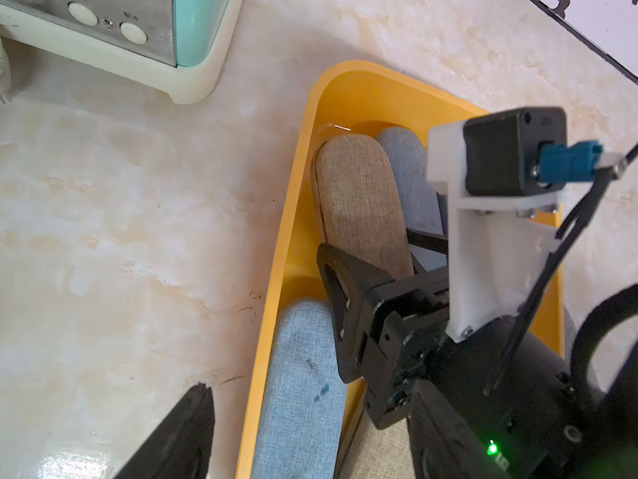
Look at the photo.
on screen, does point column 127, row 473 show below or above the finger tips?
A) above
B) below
B
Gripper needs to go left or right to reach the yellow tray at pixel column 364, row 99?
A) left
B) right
B
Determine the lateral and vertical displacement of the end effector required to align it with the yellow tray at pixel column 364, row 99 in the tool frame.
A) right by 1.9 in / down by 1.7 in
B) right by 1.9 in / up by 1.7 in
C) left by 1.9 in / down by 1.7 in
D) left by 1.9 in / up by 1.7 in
B
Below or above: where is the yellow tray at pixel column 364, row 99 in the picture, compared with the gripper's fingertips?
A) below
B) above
B
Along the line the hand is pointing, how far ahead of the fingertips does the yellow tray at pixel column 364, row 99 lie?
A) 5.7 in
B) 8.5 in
B
